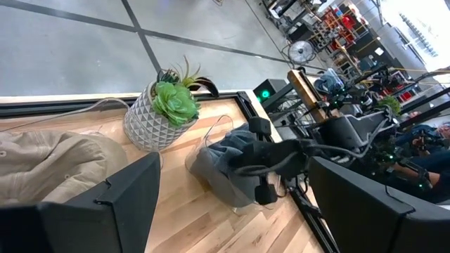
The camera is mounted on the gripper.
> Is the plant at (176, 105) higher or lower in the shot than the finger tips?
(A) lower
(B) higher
B
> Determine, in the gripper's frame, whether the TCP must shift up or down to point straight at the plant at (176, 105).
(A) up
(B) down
B
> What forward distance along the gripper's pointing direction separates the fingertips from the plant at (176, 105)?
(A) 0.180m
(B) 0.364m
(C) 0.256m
B
